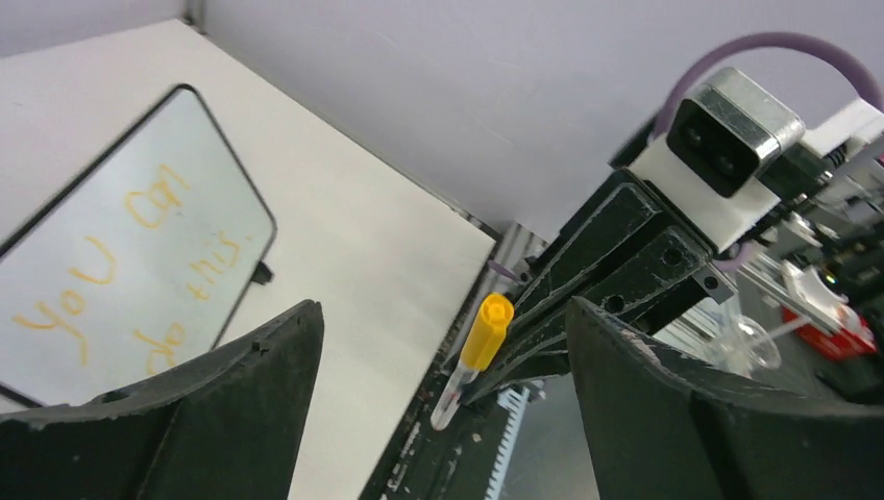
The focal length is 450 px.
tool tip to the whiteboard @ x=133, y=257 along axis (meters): 0.156
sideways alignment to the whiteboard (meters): 0.262 to the left
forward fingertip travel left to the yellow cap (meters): 0.006
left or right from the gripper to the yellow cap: right
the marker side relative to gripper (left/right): right
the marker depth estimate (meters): 0.176
